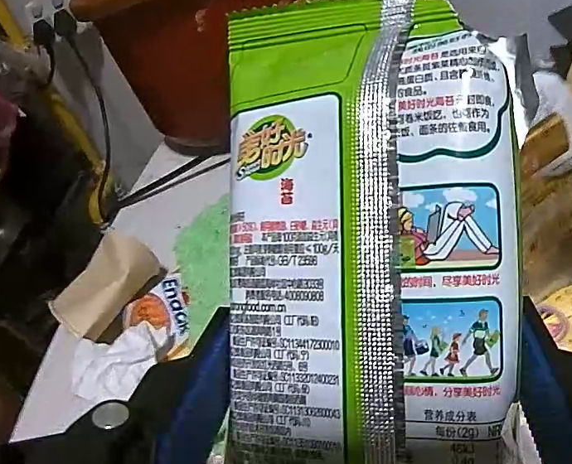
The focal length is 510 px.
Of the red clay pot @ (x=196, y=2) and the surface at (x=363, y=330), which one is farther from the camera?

red clay pot @ (x=196, y=2)

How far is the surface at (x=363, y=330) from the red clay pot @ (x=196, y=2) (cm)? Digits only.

32.4

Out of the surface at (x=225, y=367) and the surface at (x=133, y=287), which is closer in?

surface at (x=225, y=367)

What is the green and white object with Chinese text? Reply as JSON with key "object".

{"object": "seaweed snack packet"}

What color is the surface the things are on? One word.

White

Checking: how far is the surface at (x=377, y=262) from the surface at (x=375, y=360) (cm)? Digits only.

1.8

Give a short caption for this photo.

Snack packet held above a cluttered table

